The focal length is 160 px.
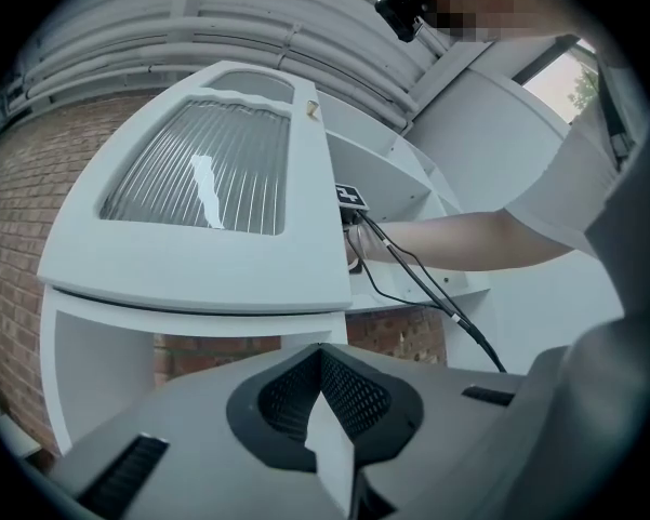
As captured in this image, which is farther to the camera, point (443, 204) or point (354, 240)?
point (443, 204)

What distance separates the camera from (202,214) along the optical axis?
0.114 metres

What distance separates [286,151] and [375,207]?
39.5cm

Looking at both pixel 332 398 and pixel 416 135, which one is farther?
pixel 416 135

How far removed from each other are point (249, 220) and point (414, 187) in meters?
0.482

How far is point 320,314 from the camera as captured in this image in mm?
140

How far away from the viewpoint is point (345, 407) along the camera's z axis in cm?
7.4

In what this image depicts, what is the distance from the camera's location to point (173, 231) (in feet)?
0.306

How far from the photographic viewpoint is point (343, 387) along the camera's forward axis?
0.078m

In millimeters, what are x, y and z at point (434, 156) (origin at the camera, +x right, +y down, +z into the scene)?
(813, -770, 964)

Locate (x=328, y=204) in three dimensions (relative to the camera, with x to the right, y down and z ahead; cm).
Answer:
(0.4, -5.9, 16.9)

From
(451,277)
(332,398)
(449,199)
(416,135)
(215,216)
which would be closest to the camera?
(332,398)

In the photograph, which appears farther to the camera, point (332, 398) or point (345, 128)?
point (345, 128)

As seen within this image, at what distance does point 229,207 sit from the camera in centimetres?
12.7

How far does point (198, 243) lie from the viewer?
0.100 m

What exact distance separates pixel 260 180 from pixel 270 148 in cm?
6.2

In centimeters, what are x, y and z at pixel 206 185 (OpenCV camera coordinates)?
(-11.1, -7.0, 12.4)

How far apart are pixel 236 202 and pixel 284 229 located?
52 mm

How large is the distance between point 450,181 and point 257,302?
4.263ft

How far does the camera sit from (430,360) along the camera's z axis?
0.635 metres

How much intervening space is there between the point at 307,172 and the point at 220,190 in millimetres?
98

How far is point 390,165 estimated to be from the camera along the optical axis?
1.166ft

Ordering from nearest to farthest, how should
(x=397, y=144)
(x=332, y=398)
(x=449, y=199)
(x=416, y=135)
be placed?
1. (x=332, y=398)
2. (x=397, y=144)
3. (x=449, y=199)
4. (x=416, y=135)
